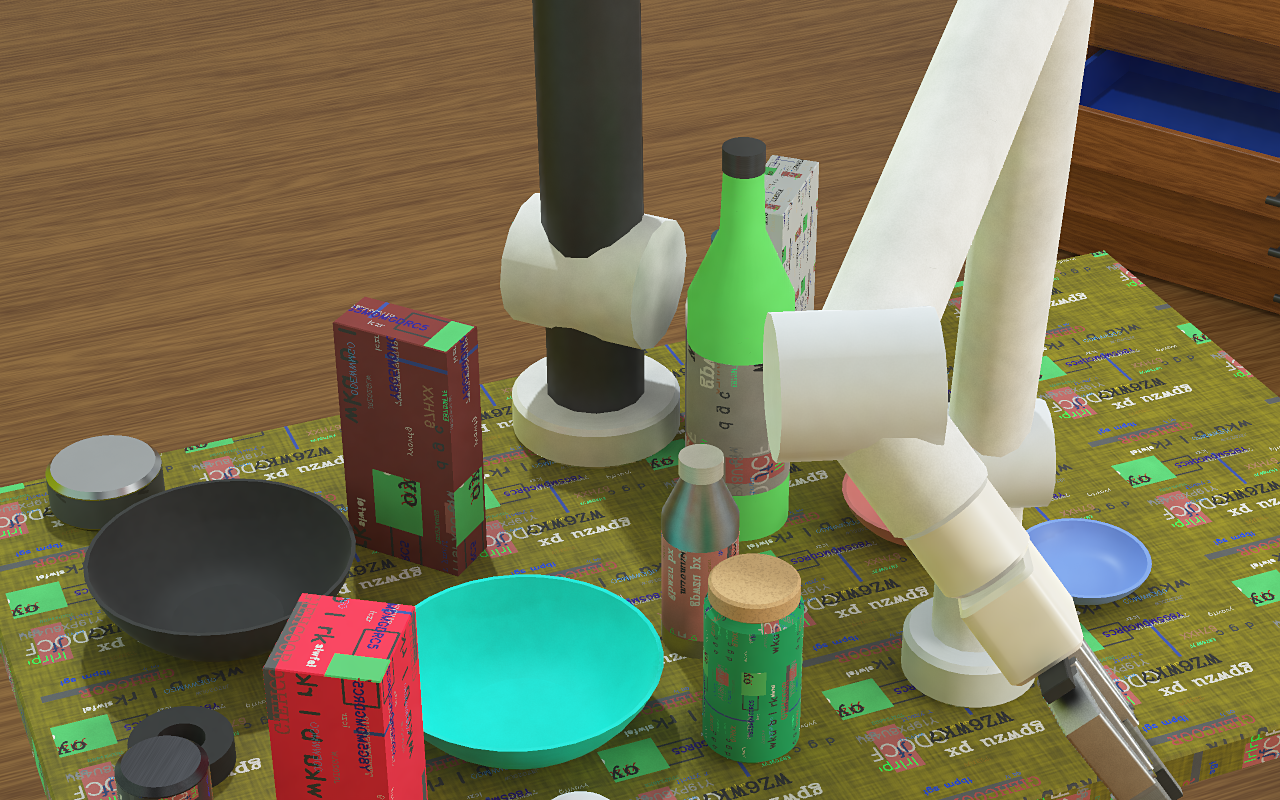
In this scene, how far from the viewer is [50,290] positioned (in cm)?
341.5

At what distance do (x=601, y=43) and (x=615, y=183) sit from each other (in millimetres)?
113

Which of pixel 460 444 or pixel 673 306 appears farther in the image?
pixel 673 306

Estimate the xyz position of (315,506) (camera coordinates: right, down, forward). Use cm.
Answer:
(-23.0, 7.6, 177.7)

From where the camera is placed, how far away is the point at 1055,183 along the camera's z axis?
4.730 ft

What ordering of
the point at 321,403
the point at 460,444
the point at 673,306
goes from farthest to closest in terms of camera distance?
the point at 321,403, the point at 673,306, the point at 460,444

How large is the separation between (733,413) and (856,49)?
240.0cm

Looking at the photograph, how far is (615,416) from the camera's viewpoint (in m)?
1.909

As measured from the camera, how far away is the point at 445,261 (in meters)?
3.479

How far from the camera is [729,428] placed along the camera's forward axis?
177.9 centimetres

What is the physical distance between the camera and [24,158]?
3.757 m

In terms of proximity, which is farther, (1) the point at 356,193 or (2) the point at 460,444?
(1) the point at 356,193

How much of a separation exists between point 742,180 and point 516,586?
31.6 cm

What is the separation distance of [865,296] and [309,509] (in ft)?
2.381

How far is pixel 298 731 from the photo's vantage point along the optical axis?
1.439 meters

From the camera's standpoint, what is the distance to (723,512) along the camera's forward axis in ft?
5.447

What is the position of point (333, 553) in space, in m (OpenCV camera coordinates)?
(-0.215, 0.108, 1.757)
